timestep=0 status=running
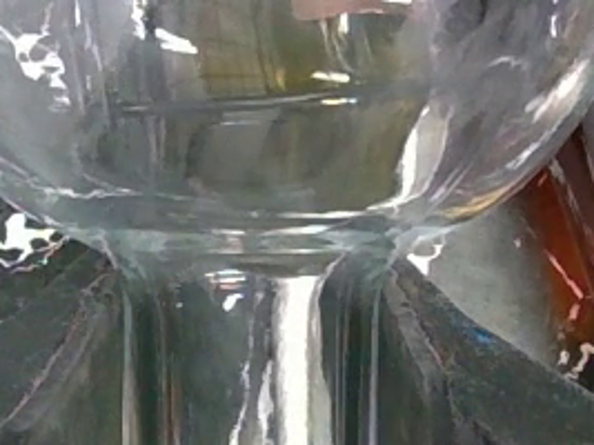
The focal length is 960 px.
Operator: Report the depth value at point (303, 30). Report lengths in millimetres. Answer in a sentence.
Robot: In camera coordinates, point (303, 30) has a depth of 91 millimetres.
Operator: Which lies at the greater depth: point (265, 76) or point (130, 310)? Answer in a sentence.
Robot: Between point (265, 76) and point (130, 310), the more distant from the lens is point (130, 310).
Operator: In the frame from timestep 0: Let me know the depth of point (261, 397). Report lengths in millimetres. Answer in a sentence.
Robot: From the lens, point (261, 397) is about 114 millimetres away.
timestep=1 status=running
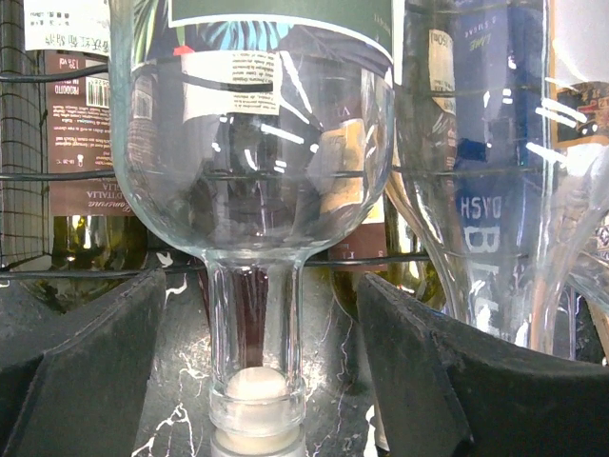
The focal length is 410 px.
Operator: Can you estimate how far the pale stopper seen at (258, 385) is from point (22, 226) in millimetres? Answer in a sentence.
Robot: The segment joining point (22, 226) and the pale stopper seen at (258, 385) has a length of 149 millimetres.
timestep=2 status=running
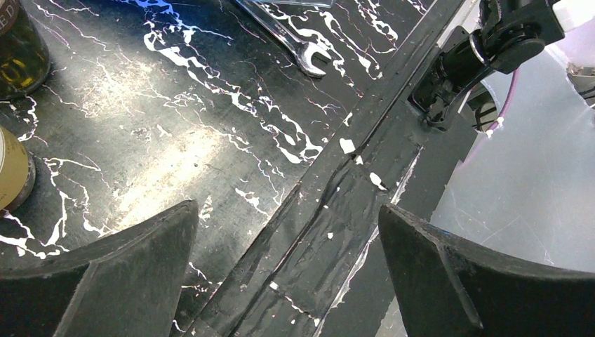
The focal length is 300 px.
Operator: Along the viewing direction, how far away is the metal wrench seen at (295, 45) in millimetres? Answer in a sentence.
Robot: The metal wrench seen at (295, 45) appears at a camera distance of 362 millimetres.
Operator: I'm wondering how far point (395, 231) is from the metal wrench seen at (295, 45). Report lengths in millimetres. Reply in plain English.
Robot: Straight-line distance, the metal wrench seen at (295, 45) to point (395, 231): 296 millimetres.
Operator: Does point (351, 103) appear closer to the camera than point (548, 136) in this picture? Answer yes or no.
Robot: Yes.
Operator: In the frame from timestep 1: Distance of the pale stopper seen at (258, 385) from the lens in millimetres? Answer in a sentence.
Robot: The distance from the camera to the pale stopper seen at (258, 385) is 133 millimetres.
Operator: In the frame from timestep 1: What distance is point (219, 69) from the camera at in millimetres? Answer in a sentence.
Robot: The depth of point (219, 69) is 96 millimetres.
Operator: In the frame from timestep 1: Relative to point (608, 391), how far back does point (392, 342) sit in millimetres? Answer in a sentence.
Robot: Compared with point (608, 391), point (392, 342) is farther from the lens by 66 millimetres.
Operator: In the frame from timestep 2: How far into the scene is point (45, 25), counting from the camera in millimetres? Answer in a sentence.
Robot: Point (45, 25) is at a depth of 274 millimetres.
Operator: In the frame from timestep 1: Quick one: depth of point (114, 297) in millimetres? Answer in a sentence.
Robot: The image puts point (114, 297) at a depth of 111 millimetres.
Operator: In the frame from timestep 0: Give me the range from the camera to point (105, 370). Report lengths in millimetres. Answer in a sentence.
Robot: Point (105, 370) appears at a camera distance of 108 millimetres.
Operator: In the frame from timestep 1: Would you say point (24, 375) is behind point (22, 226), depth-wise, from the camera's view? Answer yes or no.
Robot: No.
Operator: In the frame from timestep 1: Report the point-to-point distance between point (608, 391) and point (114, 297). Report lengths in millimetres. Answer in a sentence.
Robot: Point (608, 391) and point (114, 297) sit about 107 millimetres from each other.
